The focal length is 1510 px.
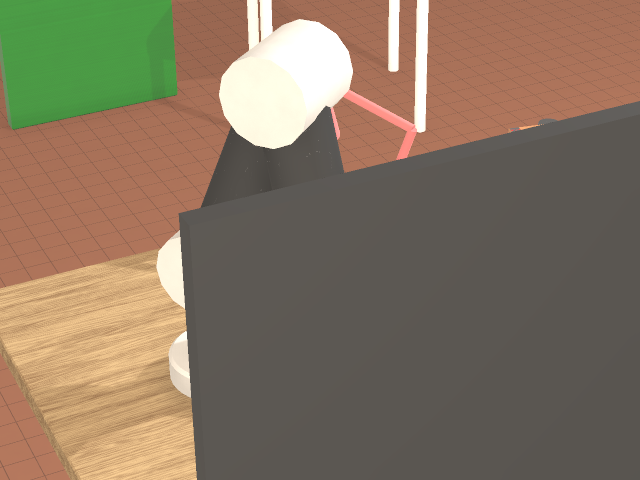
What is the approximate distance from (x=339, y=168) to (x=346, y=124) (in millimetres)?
2309

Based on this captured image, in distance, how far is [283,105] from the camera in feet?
4.95

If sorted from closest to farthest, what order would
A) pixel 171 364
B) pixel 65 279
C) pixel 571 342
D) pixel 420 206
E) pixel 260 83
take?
pixel 420 206 < pixel 571 342 < pixel 260 83 < pixel 171 364 < pixel 65 279

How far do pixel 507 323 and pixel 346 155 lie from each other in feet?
8.21

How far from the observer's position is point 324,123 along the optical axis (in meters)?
1.54

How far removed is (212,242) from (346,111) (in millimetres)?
2892

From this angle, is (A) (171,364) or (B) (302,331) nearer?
(B) (302,331)

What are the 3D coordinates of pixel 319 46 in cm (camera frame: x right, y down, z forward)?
(-0.1, -19.7, 154.2)

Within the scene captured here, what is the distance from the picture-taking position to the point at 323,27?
5.154ft

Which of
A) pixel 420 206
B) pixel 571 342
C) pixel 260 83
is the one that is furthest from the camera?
pixel 260 83

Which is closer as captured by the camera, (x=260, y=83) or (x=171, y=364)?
(x=260, y=83)

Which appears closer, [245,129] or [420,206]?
[420,206]

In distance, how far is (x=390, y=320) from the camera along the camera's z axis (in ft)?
3.79

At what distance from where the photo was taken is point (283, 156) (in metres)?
1.54

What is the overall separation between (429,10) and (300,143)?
120.63 inches

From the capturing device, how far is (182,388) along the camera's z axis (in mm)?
1750

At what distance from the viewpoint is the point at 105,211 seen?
347.2 cm

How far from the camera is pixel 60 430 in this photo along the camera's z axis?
1702mm

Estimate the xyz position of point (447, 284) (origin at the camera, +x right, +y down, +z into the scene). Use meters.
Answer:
(0.098, 0.034, 1.166)

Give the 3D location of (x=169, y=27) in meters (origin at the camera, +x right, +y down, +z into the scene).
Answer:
(-0.389, -0.550, 3.912)

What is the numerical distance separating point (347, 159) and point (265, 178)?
6.872 feet

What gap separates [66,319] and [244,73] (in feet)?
1.74

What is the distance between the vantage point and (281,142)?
153.2 cm
